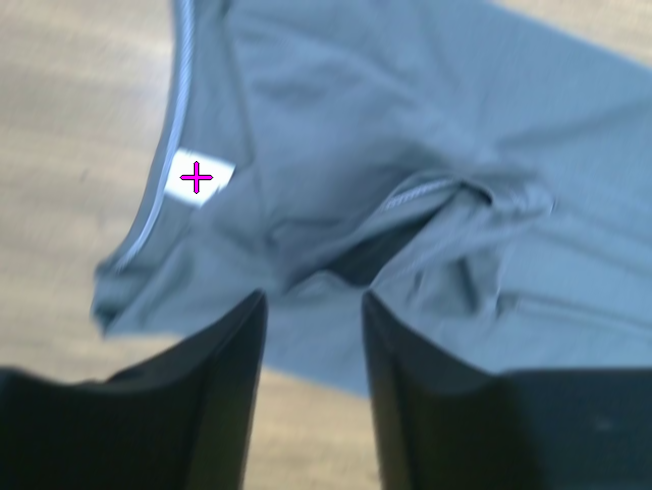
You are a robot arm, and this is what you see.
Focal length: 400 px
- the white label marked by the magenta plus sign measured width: 3 centimetres
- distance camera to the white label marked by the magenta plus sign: 22 centimetres
